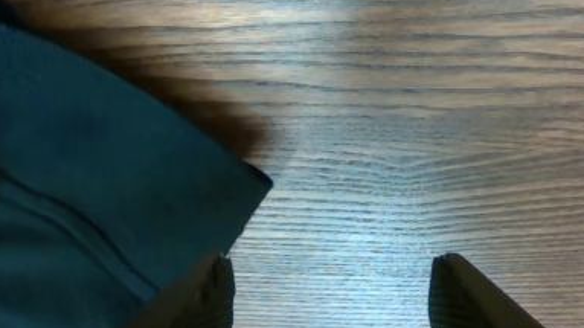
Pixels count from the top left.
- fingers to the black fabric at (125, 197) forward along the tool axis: 0.101 m
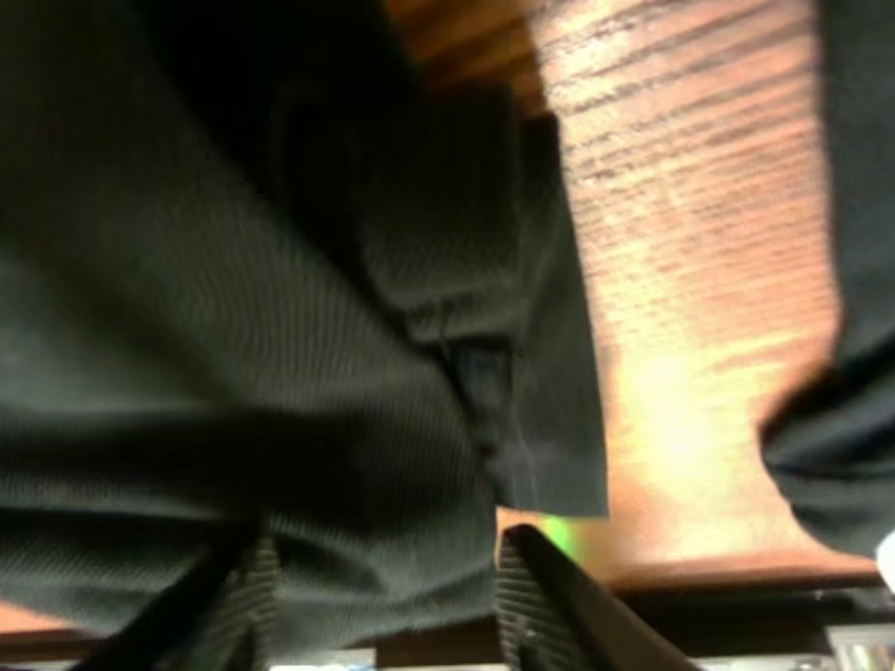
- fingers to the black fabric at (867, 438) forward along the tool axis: 0.026 m
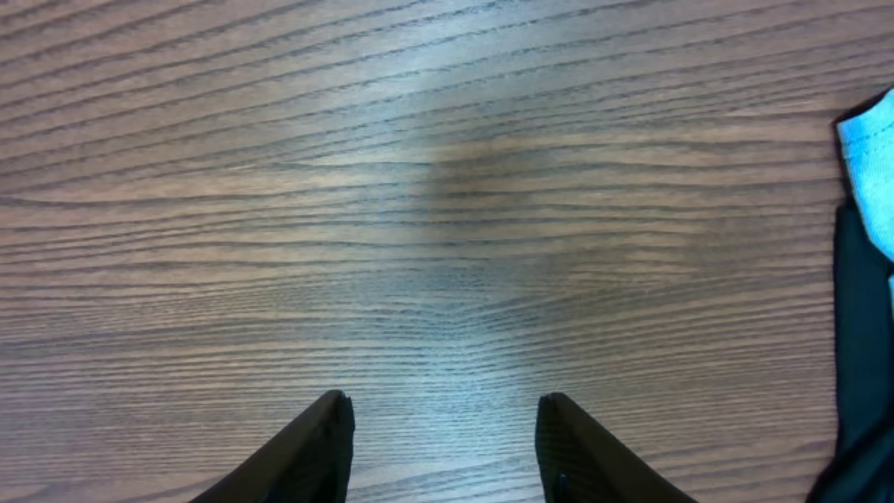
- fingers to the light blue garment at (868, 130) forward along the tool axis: 0.105 m
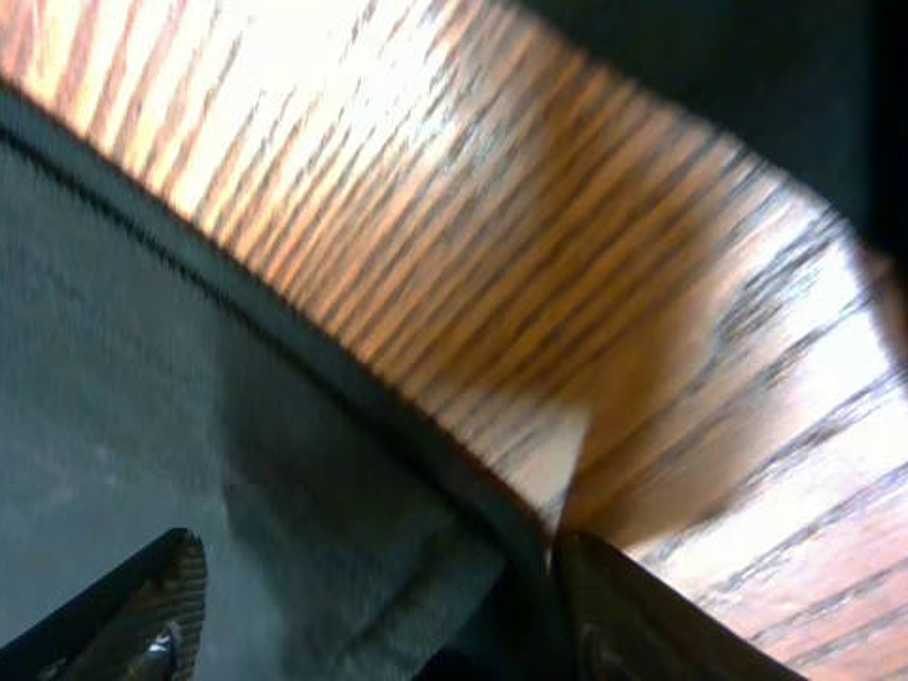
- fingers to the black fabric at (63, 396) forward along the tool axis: 0.021 m
